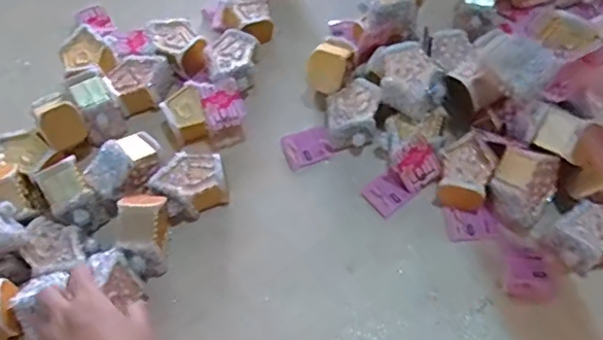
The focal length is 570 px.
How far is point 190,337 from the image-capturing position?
60.4 cm

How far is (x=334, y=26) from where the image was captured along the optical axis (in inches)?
31.15

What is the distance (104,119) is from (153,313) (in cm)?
24.7

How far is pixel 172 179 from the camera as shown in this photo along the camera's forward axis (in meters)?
0.65

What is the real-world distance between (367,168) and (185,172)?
0.21 metres

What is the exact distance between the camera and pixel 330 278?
633mm

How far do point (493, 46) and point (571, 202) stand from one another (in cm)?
20.0

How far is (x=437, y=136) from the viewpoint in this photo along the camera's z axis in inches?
26.25

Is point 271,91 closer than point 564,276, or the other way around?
point 564,276

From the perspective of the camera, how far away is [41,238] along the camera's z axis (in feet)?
2.04

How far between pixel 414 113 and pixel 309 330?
26.8cm

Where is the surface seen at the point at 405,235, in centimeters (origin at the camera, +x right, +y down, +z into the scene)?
(11.9, 7.4, 65.5)

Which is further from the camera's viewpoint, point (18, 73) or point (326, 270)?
point (18, 73)

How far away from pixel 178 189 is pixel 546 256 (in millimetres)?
412

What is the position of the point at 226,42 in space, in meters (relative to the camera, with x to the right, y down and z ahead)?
(-0.097, -0.165, 0.746)

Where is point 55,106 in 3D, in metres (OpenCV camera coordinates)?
(-0.288, -0.074, 0.672)

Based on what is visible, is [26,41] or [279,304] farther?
[26,41]

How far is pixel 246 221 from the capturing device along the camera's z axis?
2.163 ft

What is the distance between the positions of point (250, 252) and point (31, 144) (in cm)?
29.4

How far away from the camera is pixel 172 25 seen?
76.0cm

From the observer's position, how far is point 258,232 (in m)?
0.65
